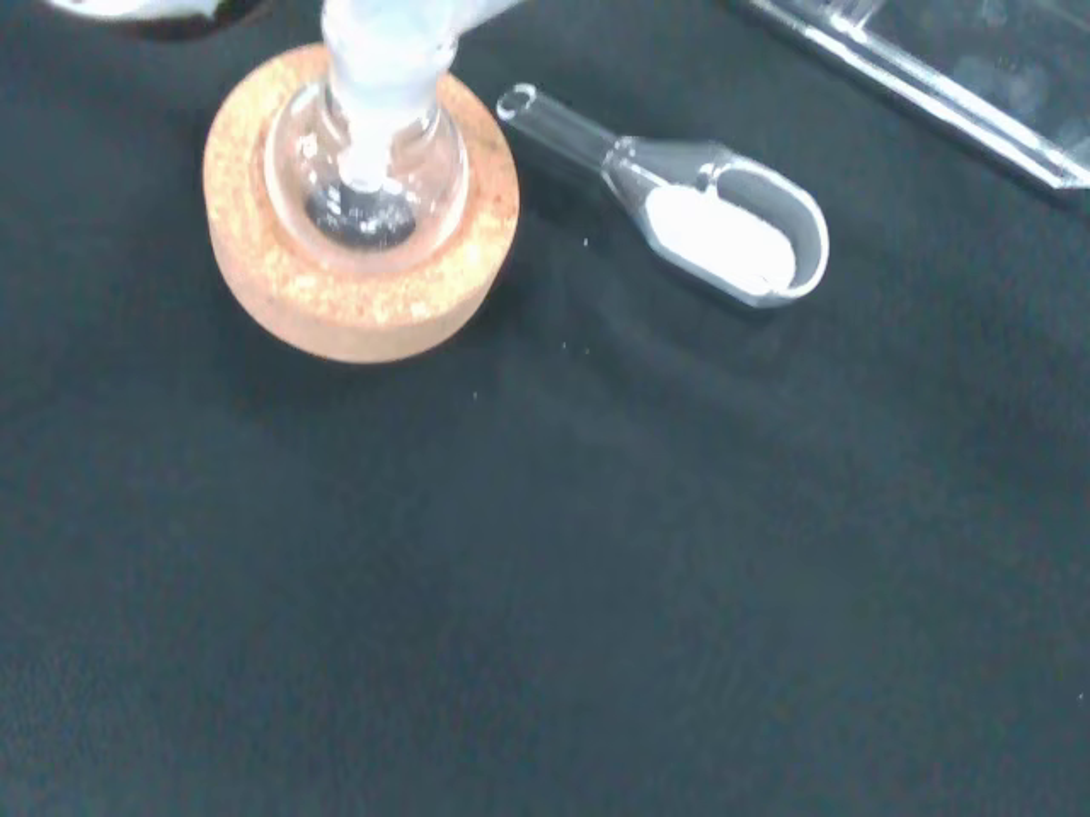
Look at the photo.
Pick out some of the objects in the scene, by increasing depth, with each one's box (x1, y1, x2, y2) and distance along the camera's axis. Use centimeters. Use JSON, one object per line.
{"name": "glass round-bottom flask", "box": [264, 73, 468, 274], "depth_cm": 25.1}
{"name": "round cork ring", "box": [203, 44, 519, 363], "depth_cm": 25.3}
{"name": "white powder", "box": [644, 186, 797, 293], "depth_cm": 30.9}
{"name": "glass weighing funnel", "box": [496, 83, 829, 308], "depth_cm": 31.2}
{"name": "clear plastic tray", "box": [744, 0, 1090, 192], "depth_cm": 37.1}

